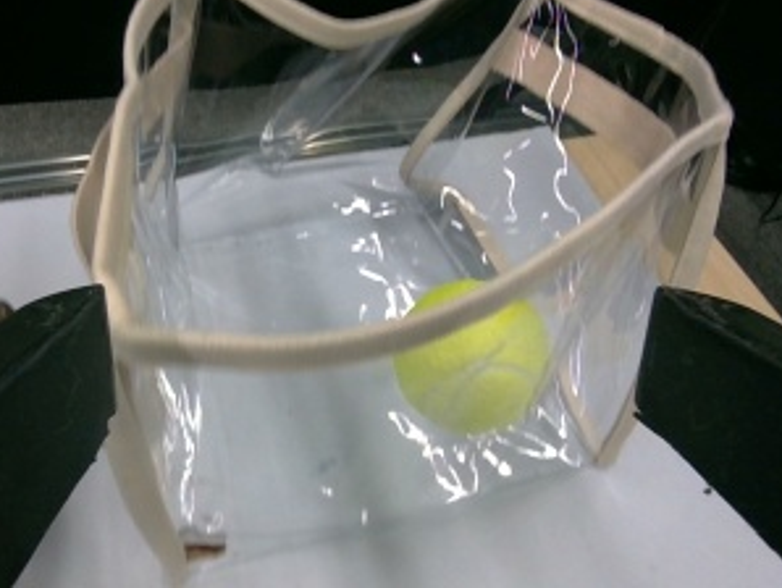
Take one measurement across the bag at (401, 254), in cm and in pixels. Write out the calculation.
Actual span ≈ 25.2 cm
Edges: (399, 515), (404, 8)
Span in pixels = √((404 - 399)² + (515 - 8)²) = 507 px
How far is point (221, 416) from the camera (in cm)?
32.5
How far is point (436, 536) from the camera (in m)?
0.297
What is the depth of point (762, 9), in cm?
113.7
